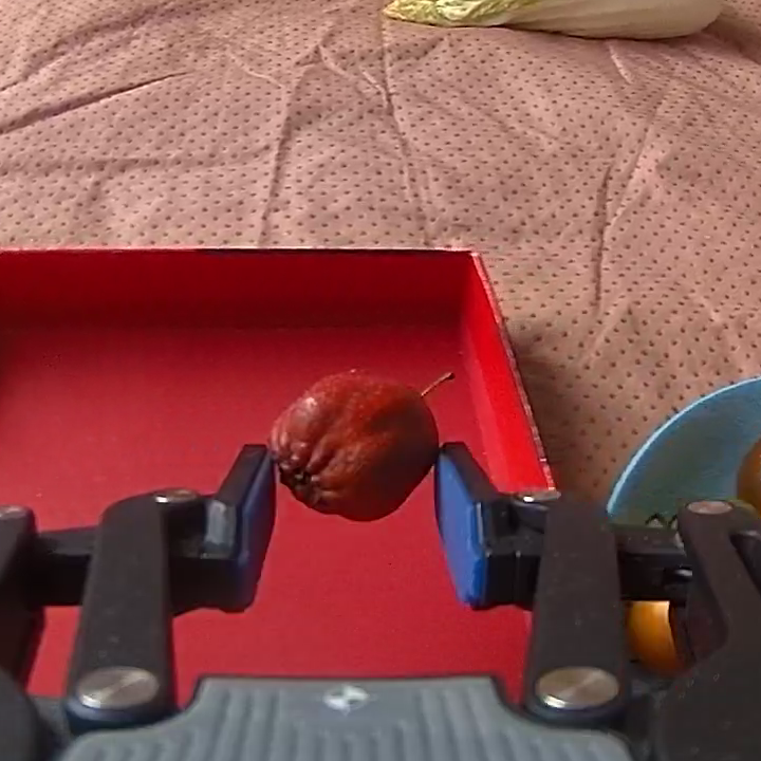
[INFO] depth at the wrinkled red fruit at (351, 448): 5.8 inches
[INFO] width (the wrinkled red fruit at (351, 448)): 1.2 inches
